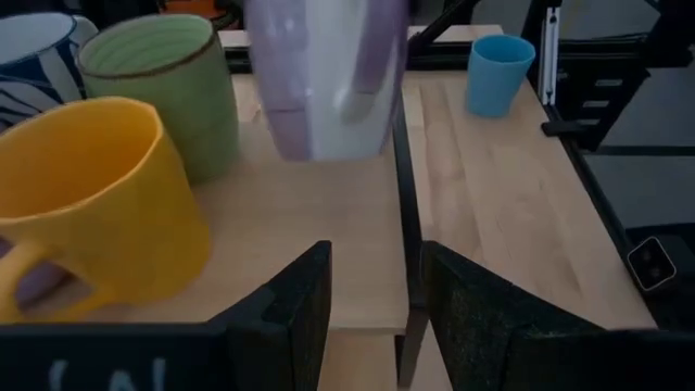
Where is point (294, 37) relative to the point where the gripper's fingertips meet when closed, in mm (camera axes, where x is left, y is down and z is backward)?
(32, -83, -29)

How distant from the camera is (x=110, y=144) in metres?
0.203

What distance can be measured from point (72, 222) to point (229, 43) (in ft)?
2.238

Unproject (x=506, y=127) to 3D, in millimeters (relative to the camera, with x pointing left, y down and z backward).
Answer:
(-242, -110, -540)

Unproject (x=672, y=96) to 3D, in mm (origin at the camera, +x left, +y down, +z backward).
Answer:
(-1771, -565, -1910)

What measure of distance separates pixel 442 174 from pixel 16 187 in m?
0.426

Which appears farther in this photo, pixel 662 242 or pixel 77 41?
pixel 662 242

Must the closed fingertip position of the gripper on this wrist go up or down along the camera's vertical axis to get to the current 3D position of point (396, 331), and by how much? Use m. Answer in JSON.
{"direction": "down", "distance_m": 0.058}

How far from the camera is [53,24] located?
0.239 metres

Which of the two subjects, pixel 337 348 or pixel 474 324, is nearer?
pixel 474 324

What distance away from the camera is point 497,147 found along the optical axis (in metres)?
0.513

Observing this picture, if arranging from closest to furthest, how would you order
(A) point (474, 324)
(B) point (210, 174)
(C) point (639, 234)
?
(A) point (474, 324)
(B) point (210, 174)
(C) point (639, 234)

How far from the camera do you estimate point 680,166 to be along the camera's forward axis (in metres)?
1.604

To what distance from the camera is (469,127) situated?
1.783 ft

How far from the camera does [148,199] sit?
0.169 m

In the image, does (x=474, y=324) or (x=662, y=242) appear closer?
(x=474, y=324)

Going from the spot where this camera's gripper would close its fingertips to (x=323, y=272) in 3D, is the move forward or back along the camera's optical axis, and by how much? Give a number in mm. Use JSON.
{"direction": "back", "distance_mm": 25}

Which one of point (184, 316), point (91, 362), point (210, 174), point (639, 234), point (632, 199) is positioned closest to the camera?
point (91, 362)

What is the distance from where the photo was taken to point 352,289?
0.218 meters

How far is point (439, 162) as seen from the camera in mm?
497

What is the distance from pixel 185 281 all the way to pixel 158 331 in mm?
209

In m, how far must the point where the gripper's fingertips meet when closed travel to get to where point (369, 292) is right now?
0.113

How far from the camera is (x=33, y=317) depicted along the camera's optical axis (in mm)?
213

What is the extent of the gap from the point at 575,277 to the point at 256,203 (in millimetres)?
341

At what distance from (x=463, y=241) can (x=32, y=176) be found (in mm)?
381

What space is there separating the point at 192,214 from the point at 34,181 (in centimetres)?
7.9

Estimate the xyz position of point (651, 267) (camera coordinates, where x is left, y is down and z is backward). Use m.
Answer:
(-0.299, 0.068, -0.345)
